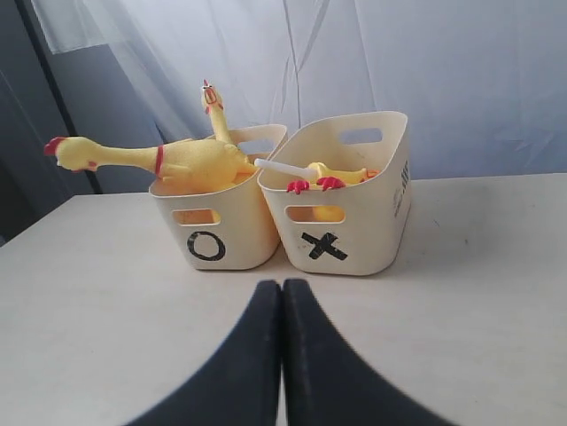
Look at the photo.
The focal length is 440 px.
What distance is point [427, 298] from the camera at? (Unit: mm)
~521 mm.
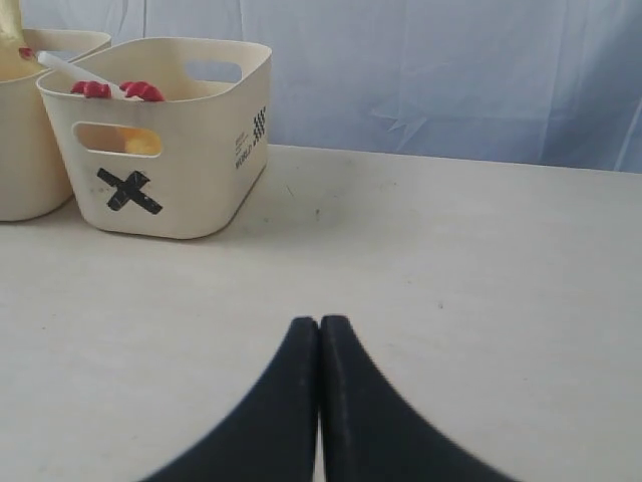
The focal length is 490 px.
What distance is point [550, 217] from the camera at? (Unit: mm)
~547 mm.
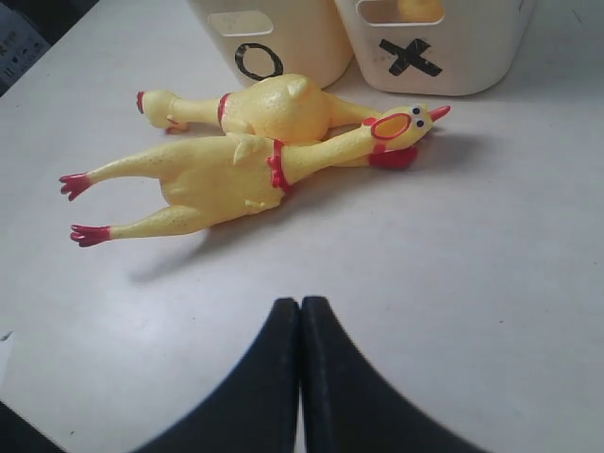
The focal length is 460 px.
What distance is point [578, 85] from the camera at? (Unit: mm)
~431 mm.
